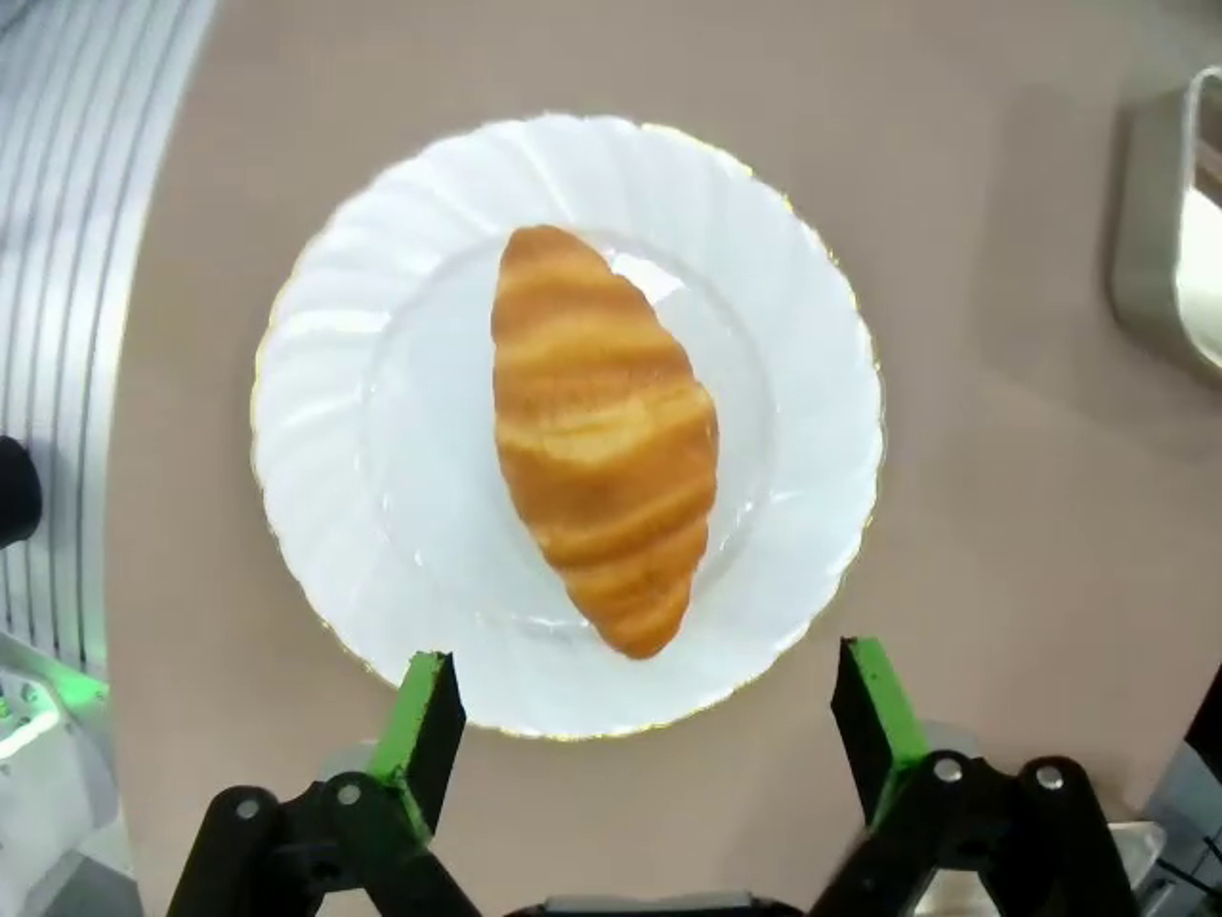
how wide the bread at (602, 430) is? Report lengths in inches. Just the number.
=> 3
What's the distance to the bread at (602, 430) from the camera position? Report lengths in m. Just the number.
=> 0.19
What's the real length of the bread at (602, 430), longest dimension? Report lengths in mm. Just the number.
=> 128
